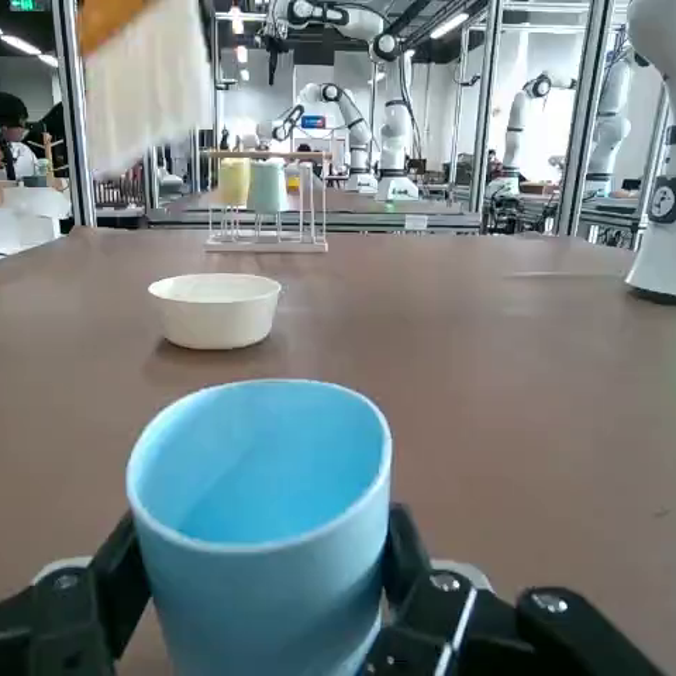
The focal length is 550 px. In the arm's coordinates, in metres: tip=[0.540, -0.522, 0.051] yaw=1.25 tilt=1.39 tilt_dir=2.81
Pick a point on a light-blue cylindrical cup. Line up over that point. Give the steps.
Light-blue cylindrical cup: pixel (261, 478)
Spot straight below the gripper: (276, 670)
Error right in the image ≈ -0.005 m
Error up in the image ≈ 0.022 m
Image right, in the arm's axes = (cos(yaw), sin(yaw)) = (cos(1.25), sin(1.25)) = (0.315, 0.949)
Image up, in the arm's axes = (-sin(yaw), cos(yaw)) = (-0.949, 0.315)
Move = error right × image right + error up × image up = -0.005 × (0.315, 0.949) + 0.022 × (-0.949, 0.315) = (-0.022, 0.002) m
Target = tip + move = (0.540, -0.522) + (-0.022, 0.002) = (0.518, -0.520) m
Length of the move = √((-0.022)² + 0.002²) = 0.022 m
Lined up before moving (within 0.02 m)? 0.022 ≥ 0.02, so no
